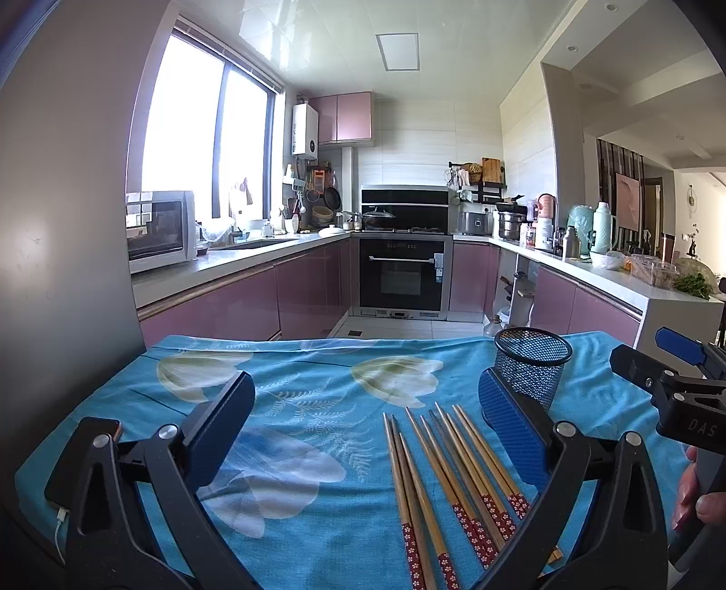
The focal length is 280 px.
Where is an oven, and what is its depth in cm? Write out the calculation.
Location: (402, 273)
Opposite edges: (352, 272), (451, 278)
Apparent size = sqrt((451 - 352)**2 + (278 - 272)**2) = 99 px
Physical size ~ 88.8 cm
Depth = focal length * physical size / apparent size = 280 * 88.8 / 99 = 251.2 cm
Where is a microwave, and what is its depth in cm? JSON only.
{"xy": [159, 218], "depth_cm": 67.9}
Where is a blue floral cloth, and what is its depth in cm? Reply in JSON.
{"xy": [301, 500], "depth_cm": 17.8}
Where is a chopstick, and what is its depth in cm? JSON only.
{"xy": [429, 521], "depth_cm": 15.8}
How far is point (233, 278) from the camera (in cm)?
88.1
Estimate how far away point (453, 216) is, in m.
2.73
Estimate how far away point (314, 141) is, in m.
2.46
